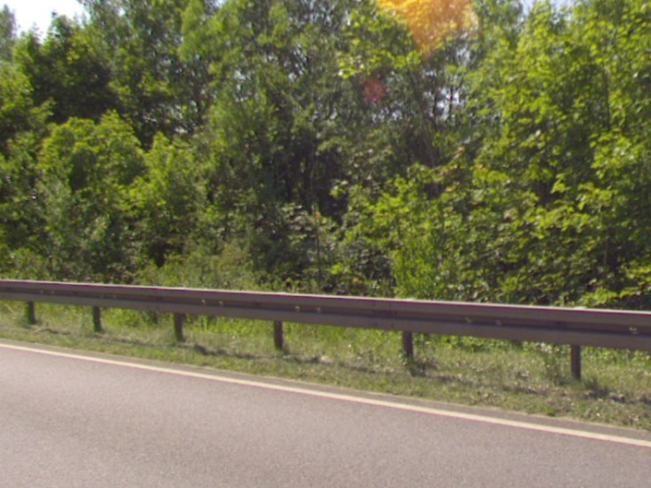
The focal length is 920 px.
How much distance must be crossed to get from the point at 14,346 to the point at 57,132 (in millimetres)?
15091

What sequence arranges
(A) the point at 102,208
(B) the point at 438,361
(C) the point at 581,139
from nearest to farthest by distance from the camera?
(B) the point at 438,361 < (C) the point at 581,139 < (A) the point at 102,208

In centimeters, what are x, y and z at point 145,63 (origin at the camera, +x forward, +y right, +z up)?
(2981, -561, 556)

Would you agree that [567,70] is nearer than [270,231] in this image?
Yes

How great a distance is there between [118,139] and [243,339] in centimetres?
1276

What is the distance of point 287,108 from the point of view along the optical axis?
25.0m

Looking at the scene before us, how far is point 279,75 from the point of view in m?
25.9

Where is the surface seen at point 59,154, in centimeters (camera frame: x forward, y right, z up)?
(2202, -605, 202)

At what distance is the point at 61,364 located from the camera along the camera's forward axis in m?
11.2

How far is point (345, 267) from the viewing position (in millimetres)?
19044

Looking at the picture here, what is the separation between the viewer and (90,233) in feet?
66.1

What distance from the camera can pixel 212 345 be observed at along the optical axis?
37.2ft

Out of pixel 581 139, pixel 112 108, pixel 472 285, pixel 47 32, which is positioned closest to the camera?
pixel 472 285

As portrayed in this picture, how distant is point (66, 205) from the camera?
67.5 ft

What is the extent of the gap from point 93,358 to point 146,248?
36.3 ft

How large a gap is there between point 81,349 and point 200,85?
17.5 meters

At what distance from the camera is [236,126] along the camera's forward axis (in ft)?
72.9

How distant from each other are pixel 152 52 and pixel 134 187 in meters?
8.36

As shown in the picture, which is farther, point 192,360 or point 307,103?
point 307,103

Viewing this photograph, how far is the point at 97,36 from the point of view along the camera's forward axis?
29.6 m

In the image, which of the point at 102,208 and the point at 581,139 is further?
the point at 102,208

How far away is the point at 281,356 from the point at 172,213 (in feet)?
37.2

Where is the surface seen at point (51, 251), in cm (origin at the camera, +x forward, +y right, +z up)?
(2134, -603, -15)
